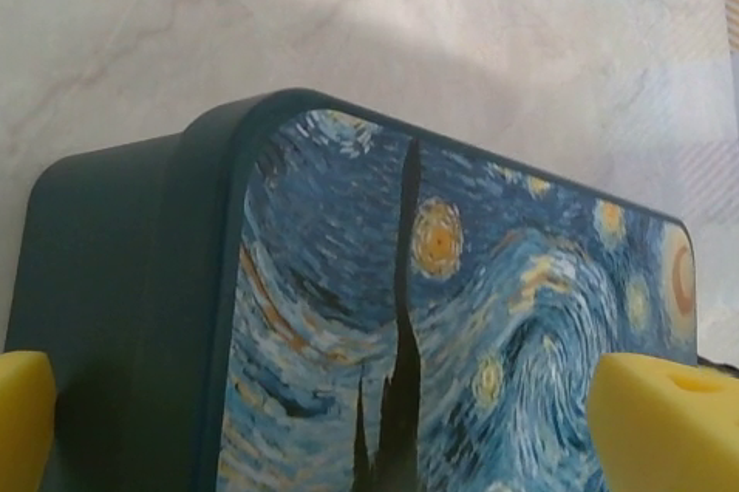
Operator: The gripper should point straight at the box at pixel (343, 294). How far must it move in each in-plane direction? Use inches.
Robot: The alignment correction needed for the box at pixel (343, 294) in the gripper frame is 0.1 inches to the right and 0.7 inches up.
